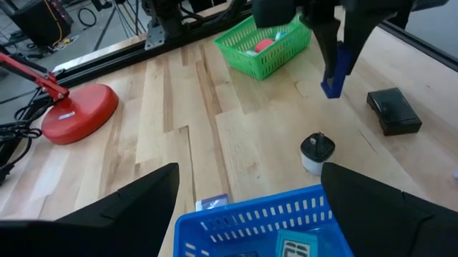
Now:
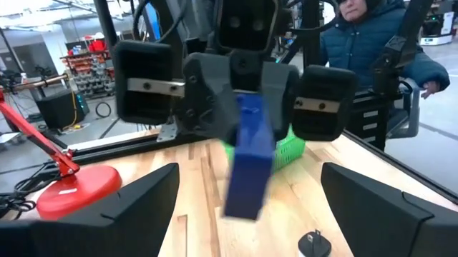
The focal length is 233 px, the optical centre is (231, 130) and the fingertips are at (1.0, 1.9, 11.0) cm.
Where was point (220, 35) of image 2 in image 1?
out of view
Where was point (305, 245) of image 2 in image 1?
[308, 148]
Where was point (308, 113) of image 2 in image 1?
out of view
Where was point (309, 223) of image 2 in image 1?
[314, 121]
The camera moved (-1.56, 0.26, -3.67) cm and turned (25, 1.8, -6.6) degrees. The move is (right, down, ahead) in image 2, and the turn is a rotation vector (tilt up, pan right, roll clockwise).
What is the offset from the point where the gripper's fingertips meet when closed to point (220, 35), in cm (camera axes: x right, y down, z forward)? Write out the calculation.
In image 1: out of view, so can't triangulate
Depth ≈ 18.8 cm
Right of the camera ≈ -0.8 cm
Down from the camera ≈ -7.8 cm
From the fingertips = (right, down, depth) − fingertips = (-0.8, -7.8, 18.8) − (1.0, 1.9, 11.0) = (-1.8, -9.7, 7.8) cm
Between the fingers? no
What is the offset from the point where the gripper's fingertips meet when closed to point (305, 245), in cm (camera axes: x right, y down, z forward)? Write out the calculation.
In image 1: (308, 148)
Lens distortion: small, but the shift is too small to rely on once the turn is undone
Depth ≈ 24.3 cm
Right of the camera ≈ 7.9 cm
Down from the camera ≈ 12.2 cm
From the fingertips = (right, down, depth) − fingertips = (7.9, 12.2, 24.3) − (1.0, 1.9, 11.0) = (6.9, 10.3, 13.3) cm
Between the fingers? no
